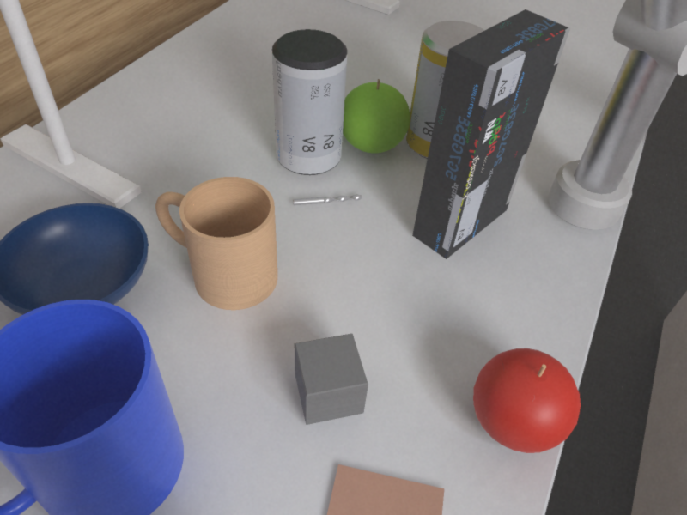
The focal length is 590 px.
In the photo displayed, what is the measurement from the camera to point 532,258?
1.709 ft

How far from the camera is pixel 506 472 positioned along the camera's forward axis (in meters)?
0.39

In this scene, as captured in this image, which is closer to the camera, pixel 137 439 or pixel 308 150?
pixel 137 439

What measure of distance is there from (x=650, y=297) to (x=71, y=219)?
1244 mm

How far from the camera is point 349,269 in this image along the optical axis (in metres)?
0.50

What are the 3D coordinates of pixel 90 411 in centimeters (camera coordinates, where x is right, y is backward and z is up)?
(-17.1, -39.8, -10.4)

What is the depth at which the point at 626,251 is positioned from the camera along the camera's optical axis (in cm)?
141.5

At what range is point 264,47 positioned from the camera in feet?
2.45

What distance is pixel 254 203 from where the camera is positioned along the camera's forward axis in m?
0.46

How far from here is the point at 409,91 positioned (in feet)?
2.28

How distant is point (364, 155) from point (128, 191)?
0.768 feet

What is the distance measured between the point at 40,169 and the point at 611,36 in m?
0.74

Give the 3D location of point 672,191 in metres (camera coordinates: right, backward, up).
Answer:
(0.885, -1.578, 0.177)

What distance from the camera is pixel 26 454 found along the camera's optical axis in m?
0.27

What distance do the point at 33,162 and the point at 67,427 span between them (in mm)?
298

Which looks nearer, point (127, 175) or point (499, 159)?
point (499, 159)

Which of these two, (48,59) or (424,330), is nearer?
(424,330)
